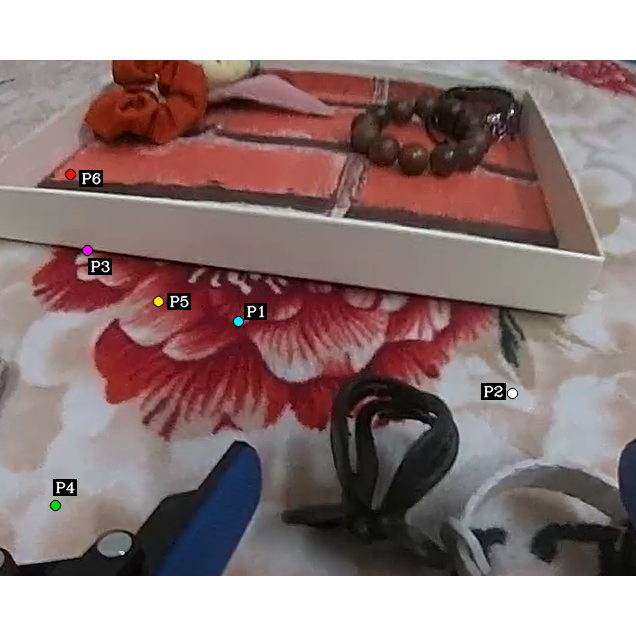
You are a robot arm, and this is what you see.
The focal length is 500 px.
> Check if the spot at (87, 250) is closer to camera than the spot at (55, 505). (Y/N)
N
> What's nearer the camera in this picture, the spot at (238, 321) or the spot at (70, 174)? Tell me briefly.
The closer one is the spot at (238, 321).
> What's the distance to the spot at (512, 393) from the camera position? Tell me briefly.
Approximately 0.178 m.
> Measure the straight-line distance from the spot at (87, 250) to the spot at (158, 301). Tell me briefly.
It's about 0.066 m.
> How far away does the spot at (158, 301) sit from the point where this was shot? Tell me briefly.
Close to 0.215 m.
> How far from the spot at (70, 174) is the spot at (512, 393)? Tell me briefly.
It comes to 0.298 m.
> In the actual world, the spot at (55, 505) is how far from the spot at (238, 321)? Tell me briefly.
Approximately 0.106 m.
